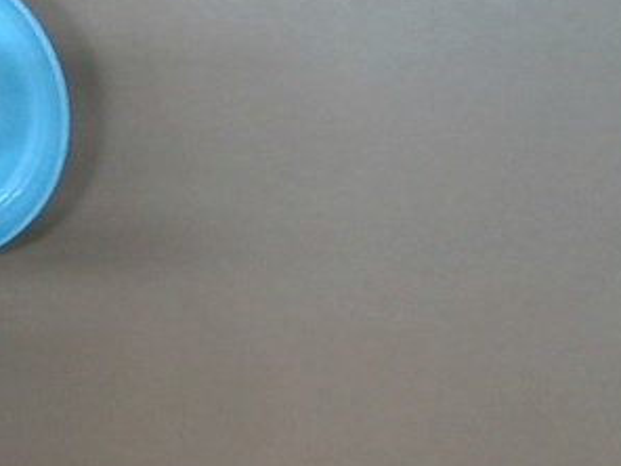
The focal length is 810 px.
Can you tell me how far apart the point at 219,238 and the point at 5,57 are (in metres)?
0.177

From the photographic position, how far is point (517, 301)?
1.866 feet

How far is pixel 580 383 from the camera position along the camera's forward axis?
0.591 m

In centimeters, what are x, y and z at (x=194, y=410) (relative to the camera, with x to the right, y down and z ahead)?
(-8.4, 12.7, 57.5)

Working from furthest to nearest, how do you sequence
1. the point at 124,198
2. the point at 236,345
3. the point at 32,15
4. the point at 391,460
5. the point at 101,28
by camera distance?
1. the point at 391,460
2. the point at 236,345
3. the point at 124,198
4. the point at 101,28
5. the point at 32,15

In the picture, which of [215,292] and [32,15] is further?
[215,292]

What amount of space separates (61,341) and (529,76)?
0.356 m

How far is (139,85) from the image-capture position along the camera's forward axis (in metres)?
0.507

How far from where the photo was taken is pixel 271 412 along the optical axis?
22.83 inches

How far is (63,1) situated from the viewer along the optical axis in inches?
19.23

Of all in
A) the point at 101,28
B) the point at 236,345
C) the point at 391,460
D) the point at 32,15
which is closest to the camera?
the point at 32,15

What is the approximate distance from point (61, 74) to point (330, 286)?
222 mm

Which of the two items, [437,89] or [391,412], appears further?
[391,412]

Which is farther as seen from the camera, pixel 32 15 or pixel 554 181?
pixel 554 181

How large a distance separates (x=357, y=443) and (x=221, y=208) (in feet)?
0.662

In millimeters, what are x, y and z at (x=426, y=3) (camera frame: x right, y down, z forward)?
(70, -140, 506)

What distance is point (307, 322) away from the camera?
22.11 inches

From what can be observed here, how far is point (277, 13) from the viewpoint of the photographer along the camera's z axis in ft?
1.643

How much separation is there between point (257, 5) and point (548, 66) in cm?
18.6

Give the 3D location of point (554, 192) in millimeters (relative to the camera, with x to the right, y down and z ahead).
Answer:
(158, -26, 548)

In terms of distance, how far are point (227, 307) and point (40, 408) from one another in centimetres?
15.6

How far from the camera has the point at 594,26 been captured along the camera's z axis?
51.8 cm

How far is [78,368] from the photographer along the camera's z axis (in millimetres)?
559
